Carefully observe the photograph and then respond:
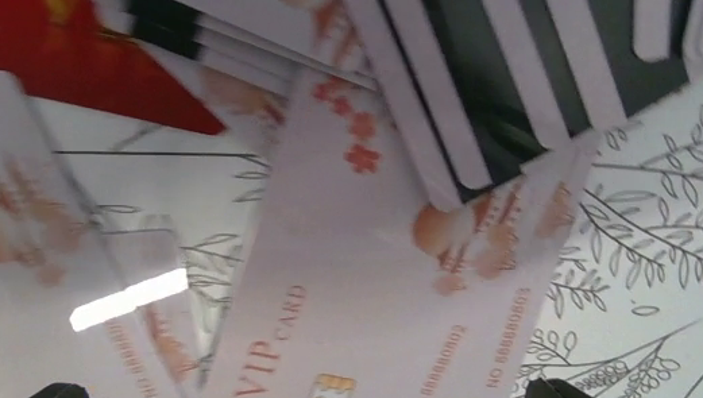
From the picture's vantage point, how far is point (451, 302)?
0.408 ft

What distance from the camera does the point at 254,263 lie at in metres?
0.116

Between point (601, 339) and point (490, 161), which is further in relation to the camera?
point (601, 339)

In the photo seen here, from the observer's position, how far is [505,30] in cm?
10.0

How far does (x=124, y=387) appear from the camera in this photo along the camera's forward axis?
0.414ft

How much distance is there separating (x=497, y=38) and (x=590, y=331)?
71 millimetres

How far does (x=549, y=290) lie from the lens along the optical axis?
0.417ft

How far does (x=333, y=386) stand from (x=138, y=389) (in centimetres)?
4.4

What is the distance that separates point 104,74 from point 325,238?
51 mm

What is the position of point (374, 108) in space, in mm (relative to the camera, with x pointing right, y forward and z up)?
(4, 105, 16)

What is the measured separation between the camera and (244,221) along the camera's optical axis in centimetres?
11.3

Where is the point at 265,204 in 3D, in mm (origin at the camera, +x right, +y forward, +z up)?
(-17, 111, -1)

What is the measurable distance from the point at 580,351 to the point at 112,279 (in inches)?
4.10

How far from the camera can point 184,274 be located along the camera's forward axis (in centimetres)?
11.7

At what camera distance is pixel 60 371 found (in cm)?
12.3

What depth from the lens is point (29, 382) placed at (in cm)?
12.3

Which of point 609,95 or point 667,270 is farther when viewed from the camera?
point 667,270

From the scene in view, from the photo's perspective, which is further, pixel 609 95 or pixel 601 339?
pixel 601 339

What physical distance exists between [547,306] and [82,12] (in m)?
0.109

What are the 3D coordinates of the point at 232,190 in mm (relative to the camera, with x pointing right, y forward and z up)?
(-23, 111, 2)

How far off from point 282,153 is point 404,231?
0.029 m
